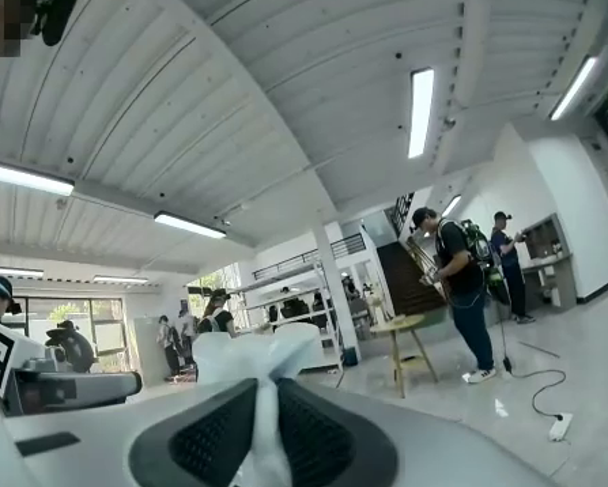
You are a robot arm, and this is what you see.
The camera sees pixel column 87, row 216 at a depth of 1.89m.
Between pixel column 271, row 189 and pixel column 404, row 168, the nearer to the camera turns out to be pixel column 271, row 189.
From the viewpoint of this photo, pixel column 305, row 113 is 1.98m away.
